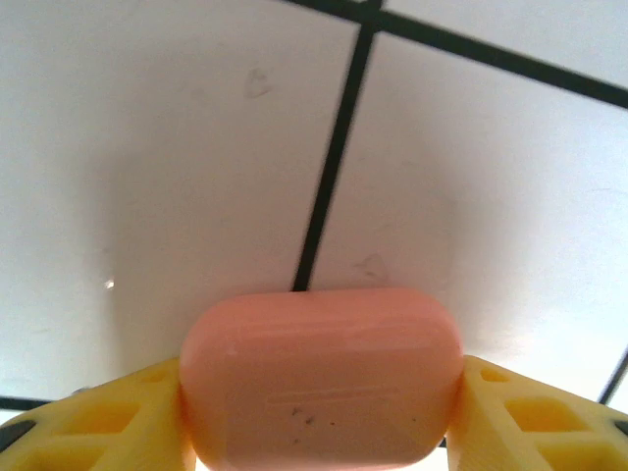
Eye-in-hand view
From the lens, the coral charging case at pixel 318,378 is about 0.073 m away.
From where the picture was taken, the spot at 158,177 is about 0.078 m away.
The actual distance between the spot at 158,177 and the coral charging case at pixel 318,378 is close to 0.051 m.
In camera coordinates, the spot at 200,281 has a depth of 0.087 m.
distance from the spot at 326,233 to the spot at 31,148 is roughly 0.061 m
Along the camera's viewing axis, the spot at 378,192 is 0.086 m out.
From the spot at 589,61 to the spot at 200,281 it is 0.096 m.
